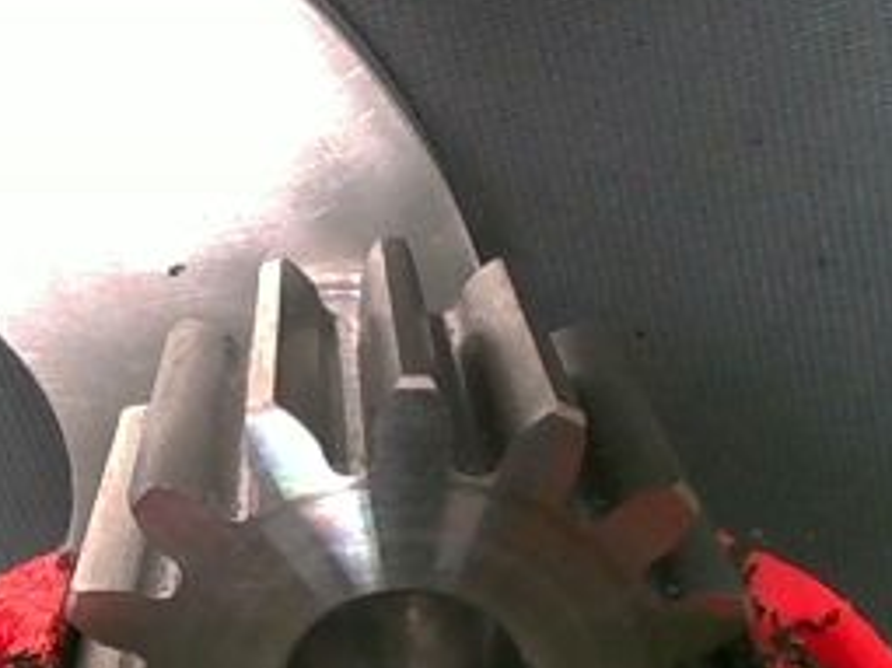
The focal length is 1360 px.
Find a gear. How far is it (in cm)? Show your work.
Pixel: (404, 582)
Endpoints: (75, 596), (739, 596)
Size in the image = 739 - 75 = 664 px
Physical size ≈ 3.9 cm
Distance from the camera = focal length * physical size / size in the image = 1360 * 3.9 / 664 = 8.0 cm
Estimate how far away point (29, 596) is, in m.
0.086
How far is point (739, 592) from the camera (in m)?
0.080
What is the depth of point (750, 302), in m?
0.134
